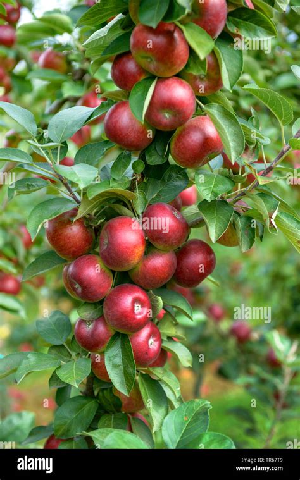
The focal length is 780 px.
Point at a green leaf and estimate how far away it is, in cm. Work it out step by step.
Location: (120, 363)
Edge pixels: (116, 333), (125, 394)
Apparent span = √((125 - 116)² + (394 - 333)²) = 62 px
Real span ≈ 8.0 cm
Distance = focal length × real span / apparent span = 780 × 8.0 / 62 = 100.6 cm
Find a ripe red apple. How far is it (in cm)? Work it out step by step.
Location: (159, 49)
Edge pixels: (131, 34), (186, 62)
Apparent span = √((186 - 131)² + (62 - 34)²) = 62 px
Real span ≈ 7.3 cm
Distance = focal length × real span / apparent span = 780 × 7.3 / 62 = 91.8 cm
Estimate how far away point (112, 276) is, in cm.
106.4
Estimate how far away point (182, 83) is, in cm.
96.4
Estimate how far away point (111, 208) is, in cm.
106.9
